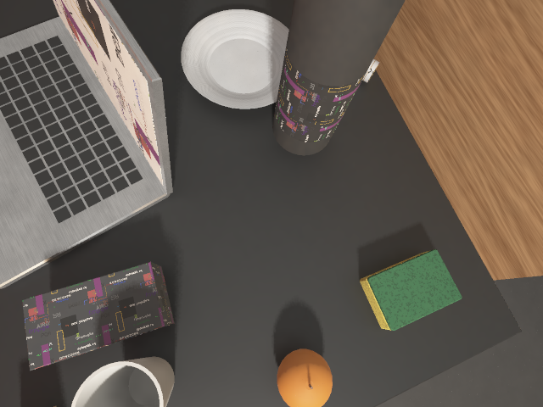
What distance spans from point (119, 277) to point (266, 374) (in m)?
0.200

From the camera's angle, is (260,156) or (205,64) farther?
(205,64)

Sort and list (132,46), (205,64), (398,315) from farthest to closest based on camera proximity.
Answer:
(205,64)
(398,315)
(132,46)

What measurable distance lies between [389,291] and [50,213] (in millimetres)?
421

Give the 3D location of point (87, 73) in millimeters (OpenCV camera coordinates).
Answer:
(-261, -185, 458)

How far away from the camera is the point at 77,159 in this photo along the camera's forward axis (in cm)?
41.8

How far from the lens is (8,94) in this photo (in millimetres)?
438

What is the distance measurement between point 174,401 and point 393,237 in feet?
1.094

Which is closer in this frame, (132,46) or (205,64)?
(132,46)

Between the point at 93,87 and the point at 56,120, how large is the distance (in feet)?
0.222

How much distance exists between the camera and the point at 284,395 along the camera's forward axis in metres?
0.334

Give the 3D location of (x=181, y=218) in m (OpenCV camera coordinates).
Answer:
(-0.118, 0.019, 0.421)

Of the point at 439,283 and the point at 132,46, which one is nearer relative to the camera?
the point at 132,46

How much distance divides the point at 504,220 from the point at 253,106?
62.0 cm

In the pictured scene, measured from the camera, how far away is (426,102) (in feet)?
2.664

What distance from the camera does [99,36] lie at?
0.308 meters

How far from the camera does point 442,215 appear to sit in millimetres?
455

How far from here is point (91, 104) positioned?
0.443 m

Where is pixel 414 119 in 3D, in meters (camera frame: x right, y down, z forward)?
(0.387, -0.226, 0.874)

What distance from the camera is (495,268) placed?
778 mm

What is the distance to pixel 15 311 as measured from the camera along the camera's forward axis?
0.372m

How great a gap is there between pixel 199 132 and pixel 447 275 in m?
0.375

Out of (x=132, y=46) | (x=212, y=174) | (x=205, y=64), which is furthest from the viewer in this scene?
(x=205, y=64)
